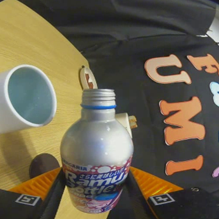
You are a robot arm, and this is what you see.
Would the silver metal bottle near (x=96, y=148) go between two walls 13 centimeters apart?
yes
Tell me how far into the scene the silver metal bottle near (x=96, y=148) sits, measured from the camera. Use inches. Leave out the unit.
3.9
